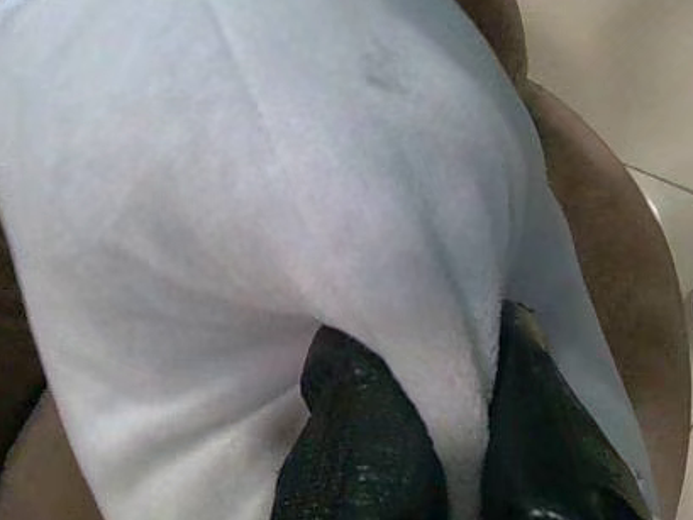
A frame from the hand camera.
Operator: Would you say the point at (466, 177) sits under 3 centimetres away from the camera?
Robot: No.
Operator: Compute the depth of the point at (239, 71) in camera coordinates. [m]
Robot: 0.076 metres.
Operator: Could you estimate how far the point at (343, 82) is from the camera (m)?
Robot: 0.073 metres.
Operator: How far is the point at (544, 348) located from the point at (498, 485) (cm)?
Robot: 1.6 centimetres.
